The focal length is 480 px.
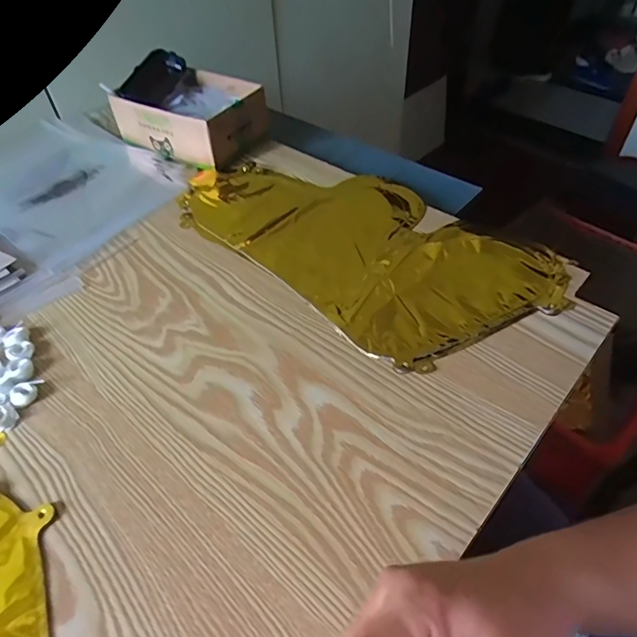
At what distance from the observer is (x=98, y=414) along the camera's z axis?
0.400 meters

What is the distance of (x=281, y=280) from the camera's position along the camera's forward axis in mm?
498

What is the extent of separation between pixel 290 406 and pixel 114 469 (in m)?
0.142

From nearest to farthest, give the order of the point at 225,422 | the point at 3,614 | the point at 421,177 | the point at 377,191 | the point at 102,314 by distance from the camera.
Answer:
the point at 3,614
the point at 225,422
the point at 102,314
the point at 377,191
the point at 421,177

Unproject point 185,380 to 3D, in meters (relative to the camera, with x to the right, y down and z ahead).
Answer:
(-0.116, 0.055, 0.420)

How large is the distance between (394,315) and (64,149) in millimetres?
548

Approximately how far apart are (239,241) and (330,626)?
15.28 inches

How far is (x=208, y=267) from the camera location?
20.53 inches

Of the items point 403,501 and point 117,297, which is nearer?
point 403,501

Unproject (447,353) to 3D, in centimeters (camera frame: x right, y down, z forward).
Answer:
(11.4, 3.1, 42.2)

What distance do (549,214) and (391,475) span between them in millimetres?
787

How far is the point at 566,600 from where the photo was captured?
22.4cm

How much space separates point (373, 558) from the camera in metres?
0.310

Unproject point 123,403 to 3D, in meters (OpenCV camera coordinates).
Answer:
(-0.165, 0.072, 0.406)

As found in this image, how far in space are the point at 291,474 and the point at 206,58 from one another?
1005 millimetres

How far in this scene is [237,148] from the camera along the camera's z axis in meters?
0.673

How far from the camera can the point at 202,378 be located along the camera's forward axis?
420 millimetres

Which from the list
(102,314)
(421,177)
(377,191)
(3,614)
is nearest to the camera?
(3,614)

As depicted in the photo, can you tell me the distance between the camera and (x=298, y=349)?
1.430ft

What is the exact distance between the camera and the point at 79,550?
326 millimetres

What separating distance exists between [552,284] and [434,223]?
15.3cm

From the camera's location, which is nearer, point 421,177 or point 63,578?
point 63,578

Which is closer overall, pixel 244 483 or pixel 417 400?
pixel 244 483
